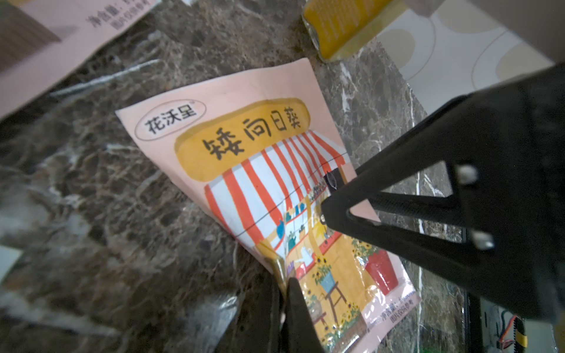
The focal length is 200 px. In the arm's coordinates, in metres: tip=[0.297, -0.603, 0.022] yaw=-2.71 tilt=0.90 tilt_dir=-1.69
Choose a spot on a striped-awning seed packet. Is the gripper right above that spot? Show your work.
Striped-awning seed packet: at (240, 135)
Going straight down, the gripper lands at: (280, 288)
Offset right in the image ≈ -0.025 m
Offset up in the image ≈ 0.067 m
Image right, in the arm's axes = (cos(yaw), sin(yaw)) = (cos(-2.71), sin(-2.71)) = (-0.908, -0.418)
Image up, in the arm's axes = (-sin(yaw), cos(yaw)) = (0.418, -0.908)
Move = offset right · image right + offset up · image up = -0.025 · (-0.908, -0.418) + 0.067 · (0.418, -0.908) = (0.051, -0.050) m
Target = tip + move = (0.297, -0.603) + (0.051, -0.050) = (0.348, -0.653) m
Length of the move = √(0.051² + (-0.050)²) = 0.071 m
Lined up (within 0.02 m)? 0.071 ≥ 0.02, so no
